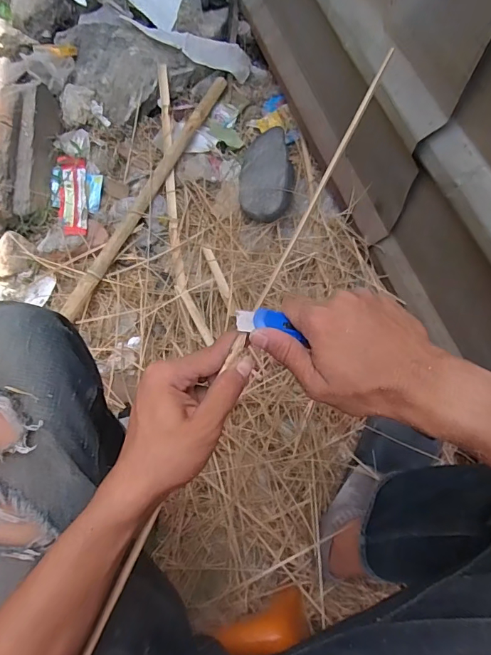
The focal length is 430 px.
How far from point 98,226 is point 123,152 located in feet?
0.665

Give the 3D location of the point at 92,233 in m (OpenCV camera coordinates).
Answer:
(-0.319, -0.195, 0.899)

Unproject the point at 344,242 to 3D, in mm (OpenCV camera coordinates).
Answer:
(202, -174, 886)

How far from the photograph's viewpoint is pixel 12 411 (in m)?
0.322

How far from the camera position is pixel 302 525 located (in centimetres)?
72.8

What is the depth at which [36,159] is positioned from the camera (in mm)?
903

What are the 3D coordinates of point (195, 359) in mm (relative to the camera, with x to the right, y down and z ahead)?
(-39, 25, 334)

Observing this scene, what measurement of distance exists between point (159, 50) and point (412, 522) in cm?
112.1

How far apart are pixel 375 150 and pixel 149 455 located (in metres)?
0.713

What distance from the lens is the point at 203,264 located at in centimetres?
88.3

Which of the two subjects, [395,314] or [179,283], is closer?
[395,314]

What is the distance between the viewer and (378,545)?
0.551 metres

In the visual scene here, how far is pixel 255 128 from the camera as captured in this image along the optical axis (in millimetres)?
1048

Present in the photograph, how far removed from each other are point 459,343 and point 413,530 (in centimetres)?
35.7

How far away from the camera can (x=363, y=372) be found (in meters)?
0.307

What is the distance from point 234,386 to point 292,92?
91.1cm

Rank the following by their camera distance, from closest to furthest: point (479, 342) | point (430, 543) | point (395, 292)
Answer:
point (430, 543) < point (479, 342) < point (395, 292)

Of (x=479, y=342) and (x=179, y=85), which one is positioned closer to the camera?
(x=479, y=342)

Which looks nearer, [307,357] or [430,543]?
[307,357]

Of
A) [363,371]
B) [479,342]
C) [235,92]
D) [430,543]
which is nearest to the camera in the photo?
[363,371]

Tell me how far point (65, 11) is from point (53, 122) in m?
0.366

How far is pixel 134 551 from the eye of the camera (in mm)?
340

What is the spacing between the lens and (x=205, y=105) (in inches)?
40.04
